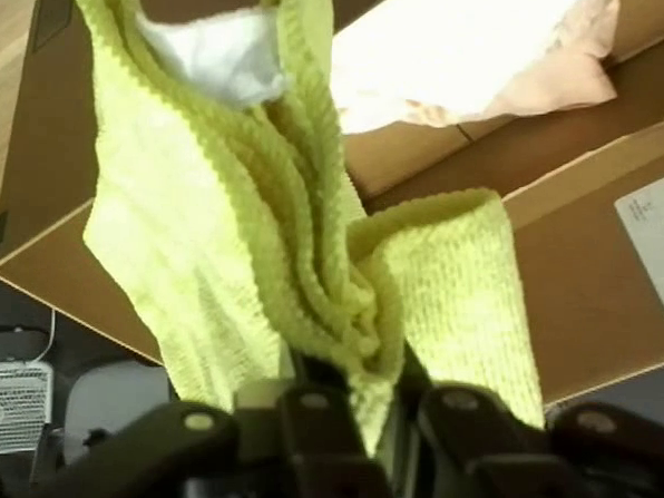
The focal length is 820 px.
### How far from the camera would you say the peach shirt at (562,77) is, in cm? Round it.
approximately 67 cm

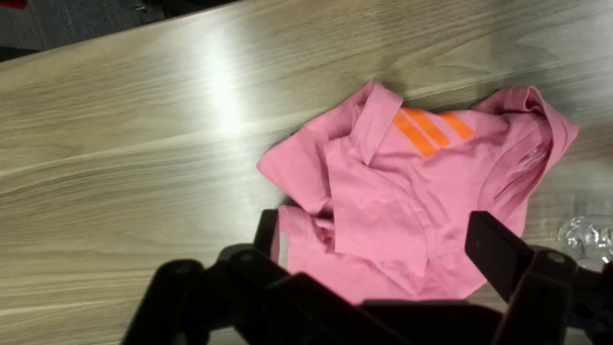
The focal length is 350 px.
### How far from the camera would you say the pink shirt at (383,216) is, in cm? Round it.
approximately 32 cm

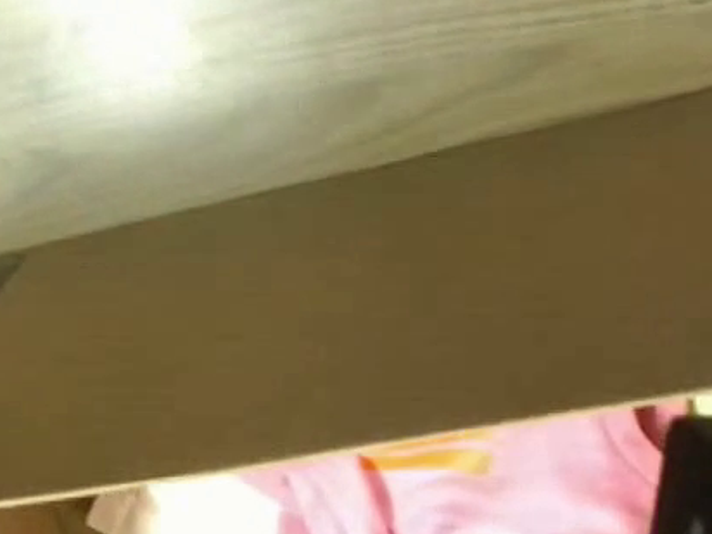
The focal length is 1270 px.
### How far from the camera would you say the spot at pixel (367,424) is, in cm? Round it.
approximately 40 cm

